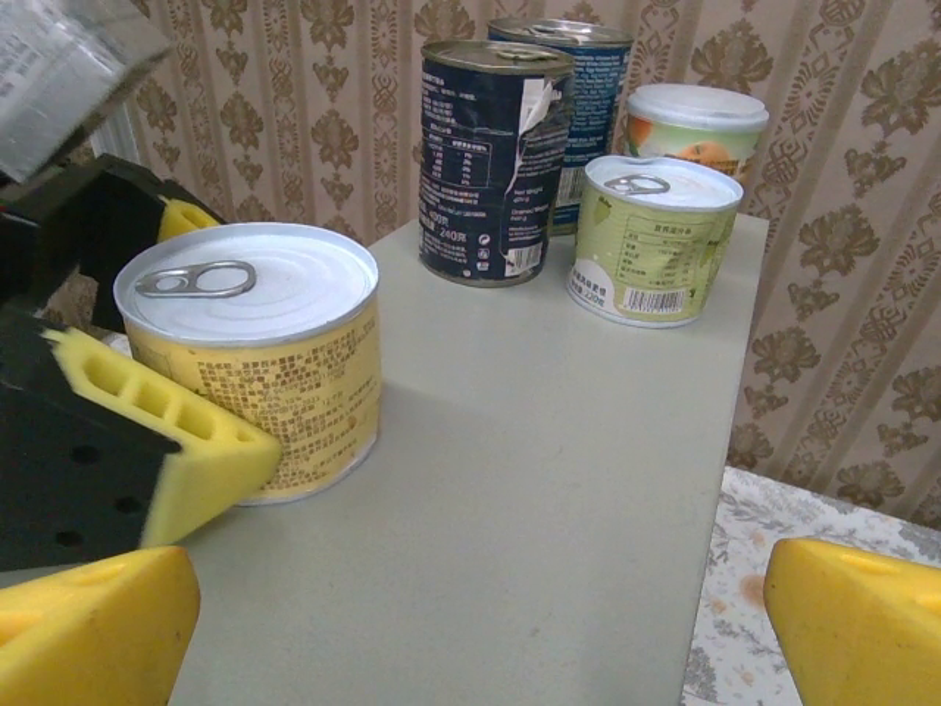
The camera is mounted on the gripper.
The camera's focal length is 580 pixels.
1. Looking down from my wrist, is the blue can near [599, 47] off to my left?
No
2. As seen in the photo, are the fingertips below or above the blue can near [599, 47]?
Below
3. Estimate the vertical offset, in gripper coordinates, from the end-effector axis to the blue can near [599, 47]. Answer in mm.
Up 90 millimeters
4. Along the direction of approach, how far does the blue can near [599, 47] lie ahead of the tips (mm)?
274 millimeters
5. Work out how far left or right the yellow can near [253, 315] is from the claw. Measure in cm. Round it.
Left 6 centimeters
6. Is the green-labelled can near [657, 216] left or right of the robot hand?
Right
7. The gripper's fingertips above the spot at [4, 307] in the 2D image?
No
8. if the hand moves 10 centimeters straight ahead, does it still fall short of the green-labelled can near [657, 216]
Yes
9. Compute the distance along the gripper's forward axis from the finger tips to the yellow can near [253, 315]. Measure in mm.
73 millimeters
